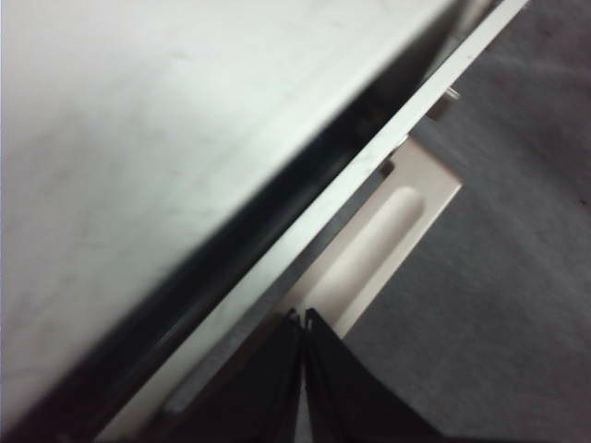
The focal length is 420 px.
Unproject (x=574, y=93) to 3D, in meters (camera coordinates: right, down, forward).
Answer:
(0.257, -0.121, 0.397)

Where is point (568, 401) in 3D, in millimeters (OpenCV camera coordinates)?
(194, 132, 307)

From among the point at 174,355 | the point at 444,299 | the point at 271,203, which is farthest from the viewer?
the point at 444,299

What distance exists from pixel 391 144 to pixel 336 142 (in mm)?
19

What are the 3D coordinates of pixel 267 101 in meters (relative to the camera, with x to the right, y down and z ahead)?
(-0.011, -0.038, 0.130)

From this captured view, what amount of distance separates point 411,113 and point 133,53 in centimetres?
8.9

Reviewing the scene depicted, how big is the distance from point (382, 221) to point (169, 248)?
66 mm

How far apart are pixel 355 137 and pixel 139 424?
0.357 ft

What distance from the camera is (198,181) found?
12.0 centimetres

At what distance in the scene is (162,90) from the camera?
129mm

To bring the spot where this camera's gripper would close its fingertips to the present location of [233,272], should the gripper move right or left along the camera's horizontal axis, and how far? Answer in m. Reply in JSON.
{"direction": "left", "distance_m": 0.023}

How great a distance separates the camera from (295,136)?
0.421ft

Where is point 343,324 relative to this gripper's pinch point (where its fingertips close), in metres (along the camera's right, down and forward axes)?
(0.012, 0.002, 0.005)

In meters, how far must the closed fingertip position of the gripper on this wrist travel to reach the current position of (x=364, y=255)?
0.03

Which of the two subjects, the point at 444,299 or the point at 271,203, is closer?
the point at 271,203

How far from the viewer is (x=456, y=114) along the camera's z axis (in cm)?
38.0

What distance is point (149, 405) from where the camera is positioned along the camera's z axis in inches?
4.14

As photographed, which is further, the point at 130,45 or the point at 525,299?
the point at 525,299

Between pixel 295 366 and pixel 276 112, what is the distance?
7.5cm

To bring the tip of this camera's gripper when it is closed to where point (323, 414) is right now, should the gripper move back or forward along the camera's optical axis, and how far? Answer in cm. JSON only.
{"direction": "back", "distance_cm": 4.1}

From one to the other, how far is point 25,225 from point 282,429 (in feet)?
0.28

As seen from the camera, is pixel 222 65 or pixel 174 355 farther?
pixel 222 65

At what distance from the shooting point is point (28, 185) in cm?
11.6

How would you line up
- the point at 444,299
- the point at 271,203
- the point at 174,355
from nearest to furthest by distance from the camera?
the point at 174,355
the point at 271,203
the point at 444,299

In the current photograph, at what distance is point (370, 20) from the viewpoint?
14.3cm

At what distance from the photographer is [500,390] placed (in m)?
0.31

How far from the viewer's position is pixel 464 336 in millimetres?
316
